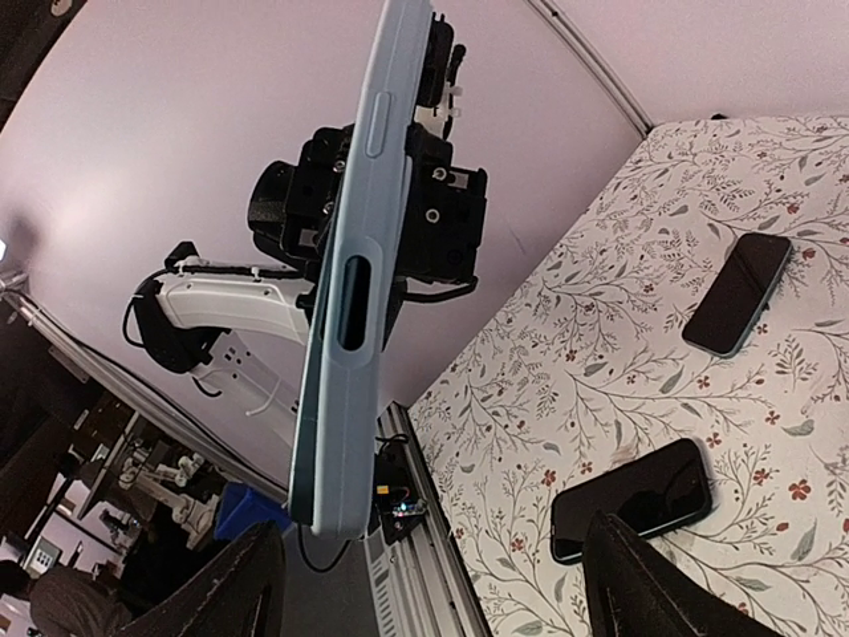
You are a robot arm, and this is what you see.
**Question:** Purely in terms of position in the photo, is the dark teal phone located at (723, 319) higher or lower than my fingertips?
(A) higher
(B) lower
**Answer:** A

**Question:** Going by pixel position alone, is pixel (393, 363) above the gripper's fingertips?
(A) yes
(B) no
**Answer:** A

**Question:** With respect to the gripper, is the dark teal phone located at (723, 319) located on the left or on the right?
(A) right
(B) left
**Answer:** A

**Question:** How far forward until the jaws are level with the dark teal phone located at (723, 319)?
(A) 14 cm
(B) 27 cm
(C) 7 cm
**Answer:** B

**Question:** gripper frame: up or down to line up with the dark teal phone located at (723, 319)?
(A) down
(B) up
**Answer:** A

